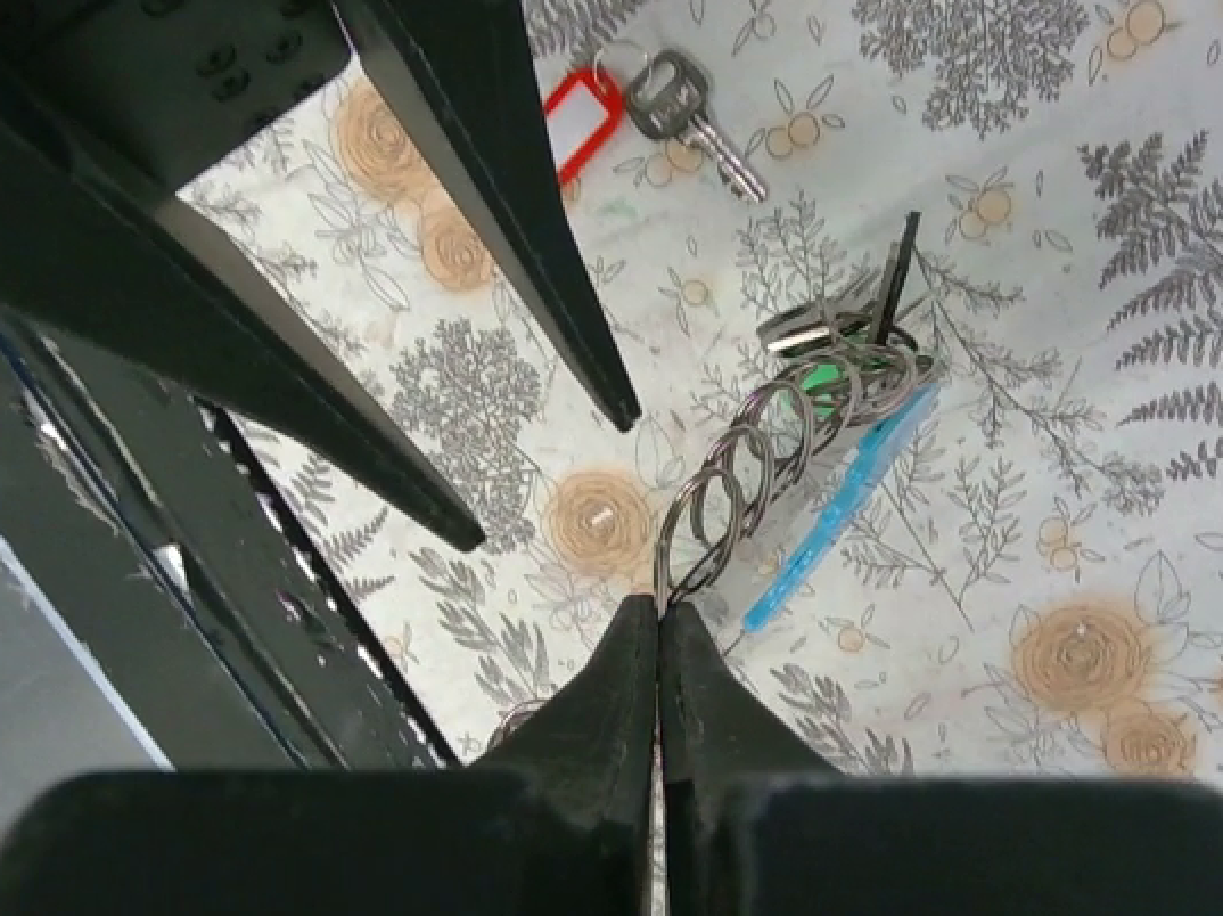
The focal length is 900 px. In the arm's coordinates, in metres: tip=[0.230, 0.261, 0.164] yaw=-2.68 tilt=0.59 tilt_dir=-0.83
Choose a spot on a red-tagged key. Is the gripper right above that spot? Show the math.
Red-tagged key: pixel (584, 105)
Where the gripper would land: (755, 417)
Error right in the image ≈ -0.055 m
Error up in the image ≈ 0.096 m
Image right, in the arm's axes = (cos(yaw), sin(yaw)) = (cos(-2.68), sin(-2.68)) = (-0.895, -0.445)
Image up, in the arm's axes = (-sin(yaw), cos(yaw)) = (0.445, -0.895)
Move = error right × image right + error up × image up = -0.055 × (-0.895, -0.445) + 0.096 × (0.445, -0.895) = (0.092, -0.061) m
Target = tip + move = (0.230, 0.261) + (0.092, -0.061) = (0.322, 0.200) m
Length of the move = √(0.092² + (-0.061)²) = 0.110 m
Lined up (within 0.02 m)? 0.110 ≥ 0.02, so no
